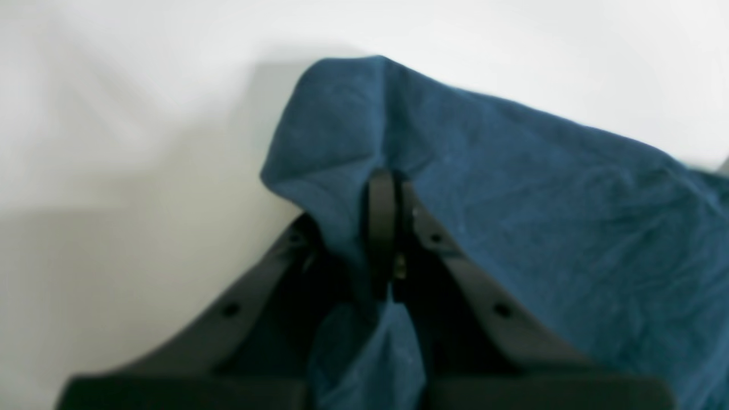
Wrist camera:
<question>How far off is the surface at x=396, y=364 from whoever took this picture, in m?</question>
<answer>0.124 meters.</answer>
<question>Estimate depth: the surface at x=82, y=203. Answer in m.</question>
<answer>0.111 meters.</answer>
<question>The surface at x=98, y=86 and the surface at x=701, y=21: which is further from the camera?</question>
<answer>The surface at x=701, y=21.</answer>
